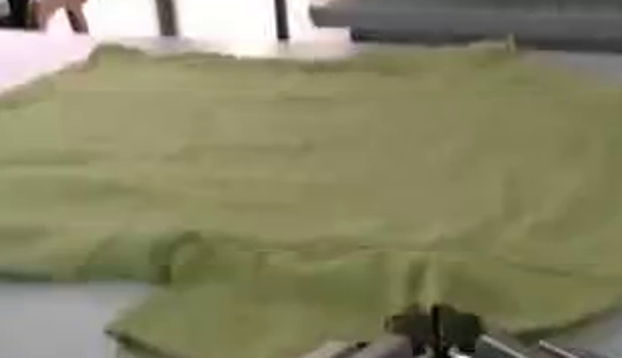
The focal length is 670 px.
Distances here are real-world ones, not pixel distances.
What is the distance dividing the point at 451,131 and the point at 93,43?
49.4cm

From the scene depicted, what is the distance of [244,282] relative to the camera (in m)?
0.300

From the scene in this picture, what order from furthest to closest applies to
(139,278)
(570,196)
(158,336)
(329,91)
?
(329,91)
(570,196)
(139,278)
(158,336)

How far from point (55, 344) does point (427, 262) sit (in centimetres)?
15.4

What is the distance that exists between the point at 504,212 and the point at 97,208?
0.218 meters

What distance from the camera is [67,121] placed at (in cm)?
52.7

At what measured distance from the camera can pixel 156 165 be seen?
1.416 ft

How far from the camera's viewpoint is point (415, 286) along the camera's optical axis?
285mm

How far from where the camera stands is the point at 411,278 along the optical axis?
0.288 metres

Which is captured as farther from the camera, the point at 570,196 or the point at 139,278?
the point at 570,196

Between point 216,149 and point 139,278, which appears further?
point 216,149

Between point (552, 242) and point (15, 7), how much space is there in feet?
6.529

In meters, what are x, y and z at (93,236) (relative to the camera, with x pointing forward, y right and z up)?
(0.337, -0.101, -0.027)

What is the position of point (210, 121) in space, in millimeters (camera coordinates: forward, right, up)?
(506, -71, 42)

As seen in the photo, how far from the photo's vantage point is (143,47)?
2.503ft

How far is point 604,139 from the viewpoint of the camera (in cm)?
41.9

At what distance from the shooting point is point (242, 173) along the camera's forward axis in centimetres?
41.3

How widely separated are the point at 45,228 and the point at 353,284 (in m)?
0.158

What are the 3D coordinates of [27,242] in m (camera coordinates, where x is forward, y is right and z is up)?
(0.341, -0.132, -0.030)

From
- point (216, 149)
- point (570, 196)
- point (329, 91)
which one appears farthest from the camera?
point (329, 91)

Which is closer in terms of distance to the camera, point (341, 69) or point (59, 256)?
point (59, 256)

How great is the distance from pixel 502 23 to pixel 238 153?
858 millimetres

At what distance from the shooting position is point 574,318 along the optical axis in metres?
0.254
